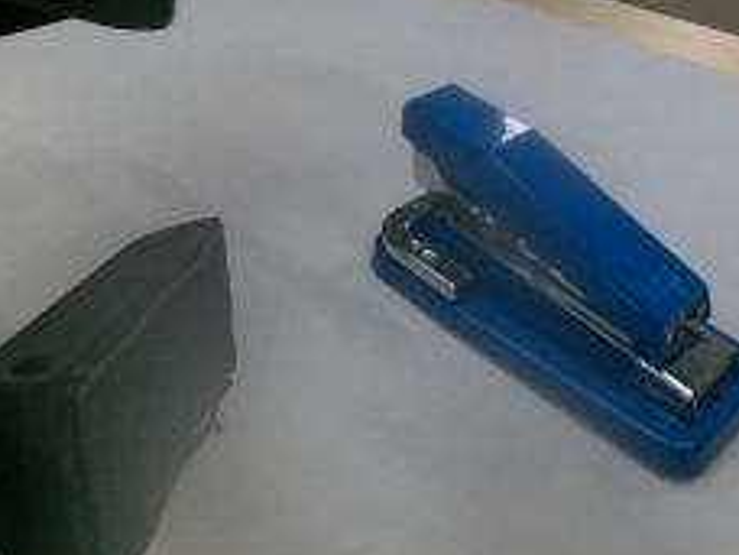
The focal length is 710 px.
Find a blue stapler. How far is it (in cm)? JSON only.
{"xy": [510, 251], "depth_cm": 22.1}
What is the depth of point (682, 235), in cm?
26.7
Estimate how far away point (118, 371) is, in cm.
6.6
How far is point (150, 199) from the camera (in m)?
0.29
